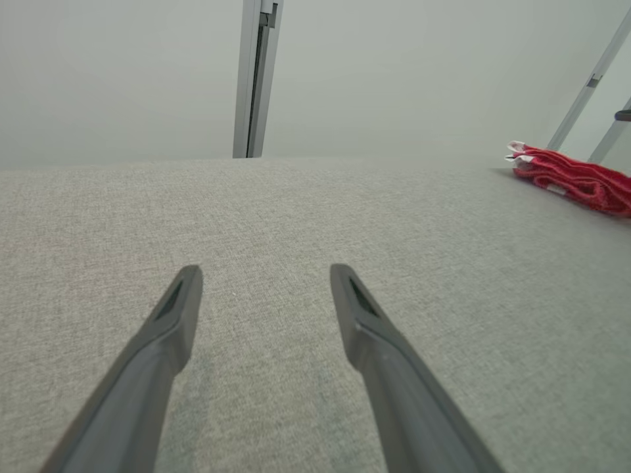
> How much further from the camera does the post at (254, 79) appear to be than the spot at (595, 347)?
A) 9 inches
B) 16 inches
B
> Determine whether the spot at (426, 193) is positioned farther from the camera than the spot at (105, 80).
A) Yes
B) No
B
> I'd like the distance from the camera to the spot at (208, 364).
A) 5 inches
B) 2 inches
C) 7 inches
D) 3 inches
A
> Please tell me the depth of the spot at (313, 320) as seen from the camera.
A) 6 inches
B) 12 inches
A
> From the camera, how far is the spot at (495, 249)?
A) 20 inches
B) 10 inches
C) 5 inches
B
